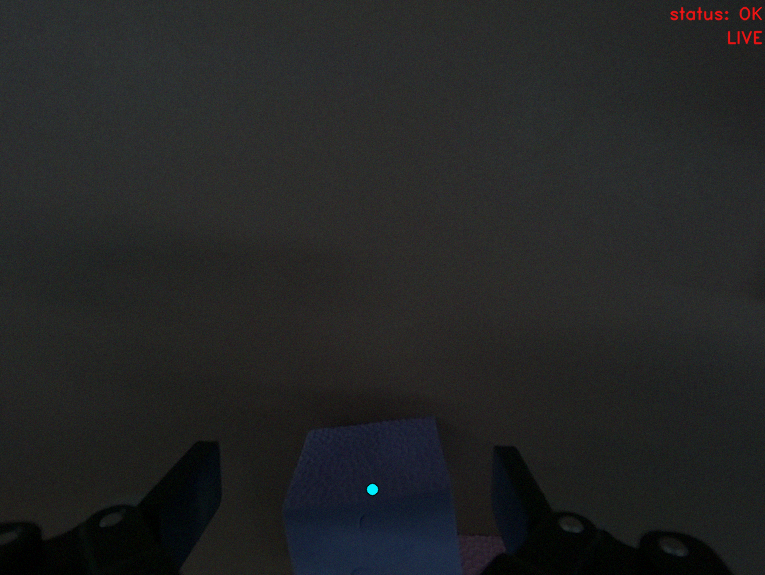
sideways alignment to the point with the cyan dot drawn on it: 0.006 meters right
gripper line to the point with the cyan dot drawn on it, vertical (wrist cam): 0.002 meters down
